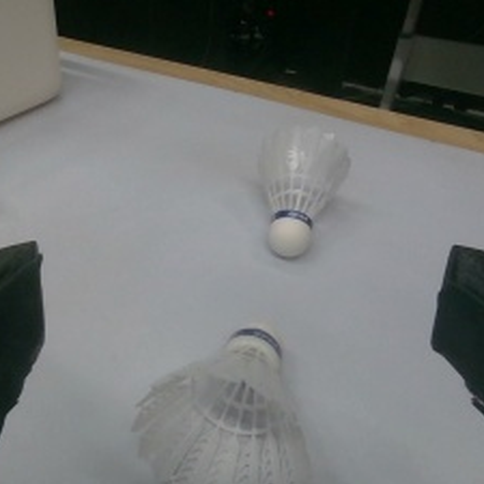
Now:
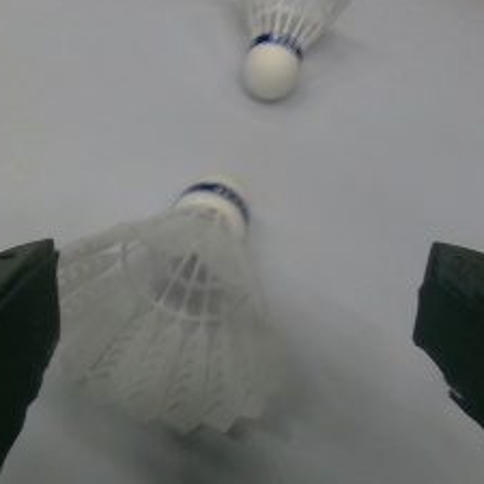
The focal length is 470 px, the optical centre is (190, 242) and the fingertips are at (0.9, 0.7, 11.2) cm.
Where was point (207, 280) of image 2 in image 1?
[254, 402]
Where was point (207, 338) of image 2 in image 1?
[258, 447]
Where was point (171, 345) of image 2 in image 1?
[231, 453]
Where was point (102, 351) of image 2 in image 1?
[180, 460]
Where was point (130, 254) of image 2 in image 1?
[197, 385]
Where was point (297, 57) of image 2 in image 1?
[308, 225]
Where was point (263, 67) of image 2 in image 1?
[283, 234]
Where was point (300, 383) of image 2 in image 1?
out of view
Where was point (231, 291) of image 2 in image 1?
[273, 409]
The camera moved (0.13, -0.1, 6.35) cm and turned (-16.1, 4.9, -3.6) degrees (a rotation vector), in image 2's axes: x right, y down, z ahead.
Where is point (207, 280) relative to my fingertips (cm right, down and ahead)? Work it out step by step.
Same point in image 1: (254, 402)
Lens distortion: small, but there's too little parallax to triangulate reliably
Estimated depth ≈ 15.6 cm
Right of the camera = (x − centre x) × depth / focal length = (207 − 190) × 15.6 / 470 = 0.6 cm
Down from the camera = (y − centre y) × depth / focal length = (280 − 242) × 15.6 / 470 = 1.3 cm
Offset = (right, down, depth) − fingertips = (0.6, 1.3, 15.6) − (0.9, 0.7, 11.2) = (-0.3, 0.6, 4.4) cm
Would closing now pinch that exact spot? no
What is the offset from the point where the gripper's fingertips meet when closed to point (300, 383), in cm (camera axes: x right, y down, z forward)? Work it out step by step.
Same point in image 1: out of view, so can't triangulate
Estimated depth ≈ 15.6 cm
Right of the camera = (x − centre x) × depth / focal length = (300 − 190) × 15.6 / 470 = 3.7 cm
Down from the camera = (y − centre y) × depth / focal length = (383 − 242) × 15.6 / 470 = 4.7 cm
Offset = (right, down, depth) − fingertips = (3.7, 4.7, 15.6) − (0.9, 0.7, 11.2) = (2.8, 4.0, 4.4) cm
Would closing now pinch that exact spot? no
